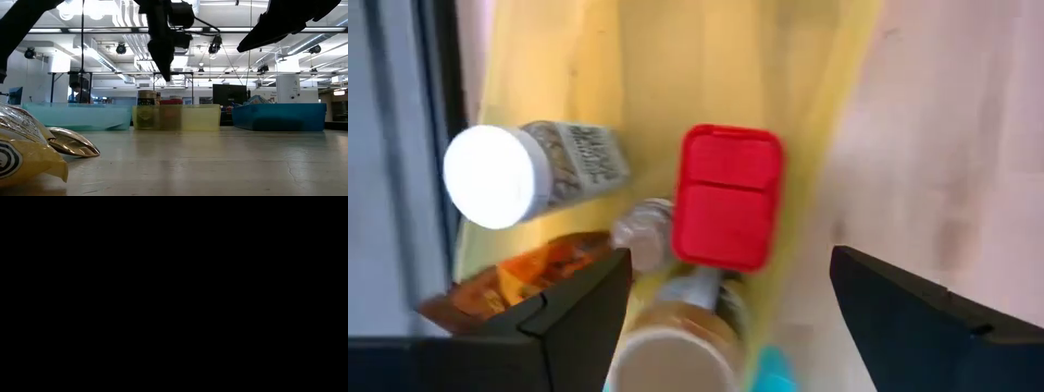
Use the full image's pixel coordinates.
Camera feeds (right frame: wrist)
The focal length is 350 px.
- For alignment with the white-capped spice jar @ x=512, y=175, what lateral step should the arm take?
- Left: 9 cm
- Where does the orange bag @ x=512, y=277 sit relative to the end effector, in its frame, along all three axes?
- Left: 11 cm, then down: 5 cm, then forward: 6 cm
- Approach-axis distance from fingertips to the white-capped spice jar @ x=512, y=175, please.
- ~4 cm
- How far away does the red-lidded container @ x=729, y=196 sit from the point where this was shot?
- ~16 cm
